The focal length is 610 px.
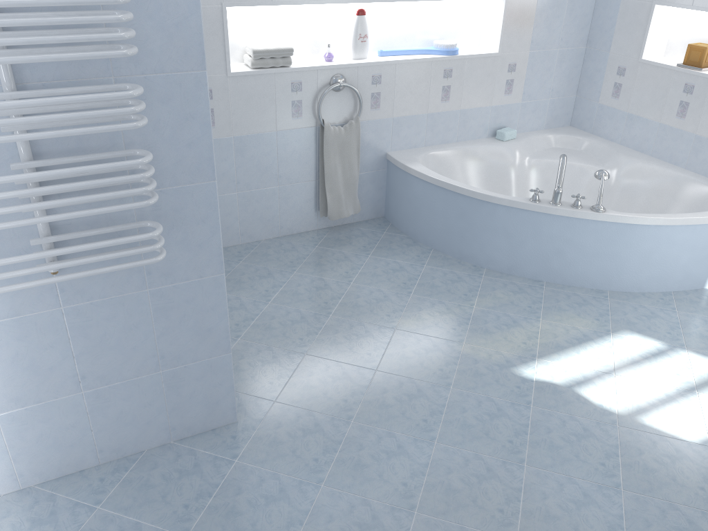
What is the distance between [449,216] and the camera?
11.6ft

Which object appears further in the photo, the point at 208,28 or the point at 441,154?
the point at 441,154

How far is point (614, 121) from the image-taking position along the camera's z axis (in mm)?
4140

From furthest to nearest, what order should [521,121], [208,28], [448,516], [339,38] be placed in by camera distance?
[521,121] → [339,38] → [208,28] → [448,516]

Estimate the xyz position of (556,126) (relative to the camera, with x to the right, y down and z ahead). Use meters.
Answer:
(1.46, -1.00, 4.44)

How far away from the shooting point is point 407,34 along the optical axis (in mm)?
3779

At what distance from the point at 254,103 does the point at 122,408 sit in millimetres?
1851

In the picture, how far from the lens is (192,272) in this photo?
201 cm

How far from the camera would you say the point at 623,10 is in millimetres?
3909

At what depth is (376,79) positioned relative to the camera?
11.8ft

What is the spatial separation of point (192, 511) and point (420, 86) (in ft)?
9.02

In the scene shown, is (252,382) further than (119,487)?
Yes

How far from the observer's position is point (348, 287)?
10.8ft

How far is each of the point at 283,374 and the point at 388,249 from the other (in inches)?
50.8

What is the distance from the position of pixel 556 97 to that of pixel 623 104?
458mm

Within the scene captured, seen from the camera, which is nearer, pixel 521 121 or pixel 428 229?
pixel 428 229

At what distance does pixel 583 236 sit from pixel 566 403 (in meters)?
1.05

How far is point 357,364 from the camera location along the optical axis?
2.72 m

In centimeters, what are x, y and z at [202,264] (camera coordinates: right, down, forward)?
(-50, 0, 201)

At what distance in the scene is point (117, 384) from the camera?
2.07 m

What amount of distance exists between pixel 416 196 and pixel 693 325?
1626 millimetres

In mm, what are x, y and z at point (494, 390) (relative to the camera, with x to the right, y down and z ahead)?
(591, 530, 2590)

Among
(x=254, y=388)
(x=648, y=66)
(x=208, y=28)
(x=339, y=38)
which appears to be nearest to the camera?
(x=254, y=388)
